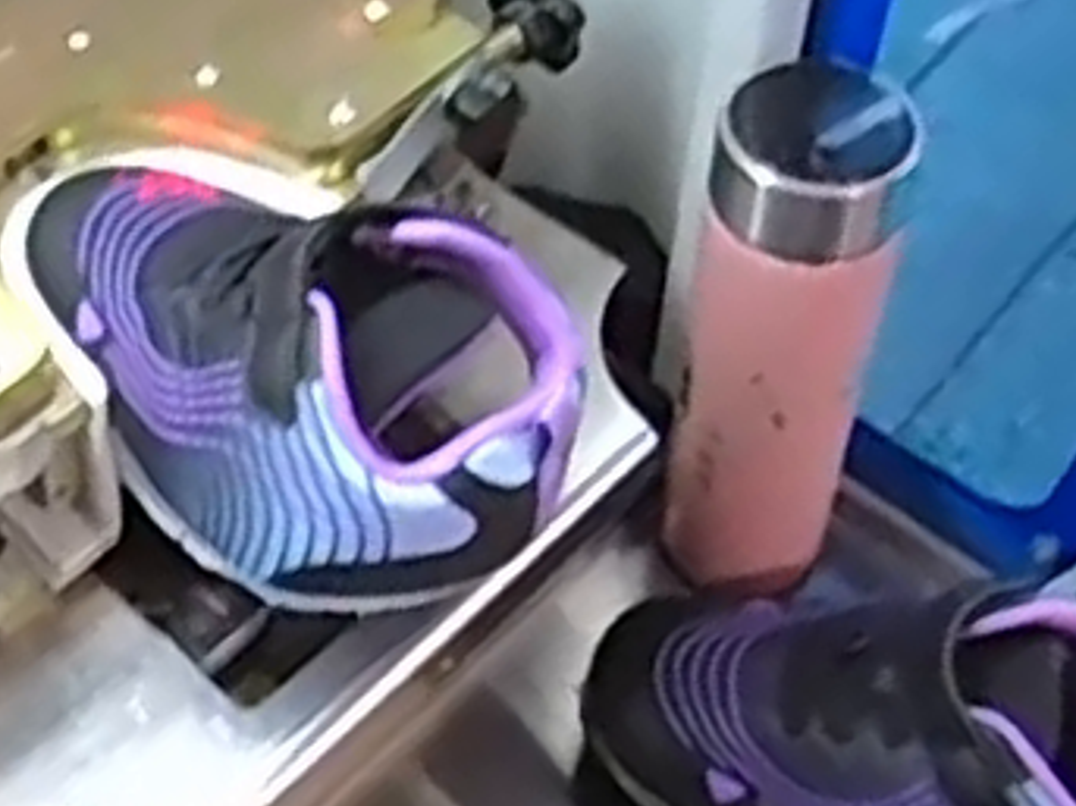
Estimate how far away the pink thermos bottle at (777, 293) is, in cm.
65.7
